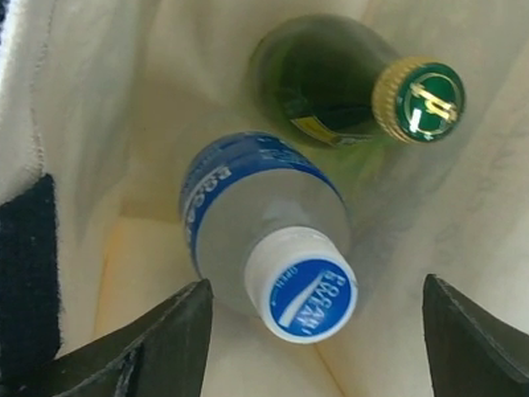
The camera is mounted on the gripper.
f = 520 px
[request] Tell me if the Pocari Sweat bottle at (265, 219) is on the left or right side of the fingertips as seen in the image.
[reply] left
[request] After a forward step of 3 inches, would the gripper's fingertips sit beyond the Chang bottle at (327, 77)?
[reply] no
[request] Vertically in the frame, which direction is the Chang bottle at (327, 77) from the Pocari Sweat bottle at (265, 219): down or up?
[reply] up
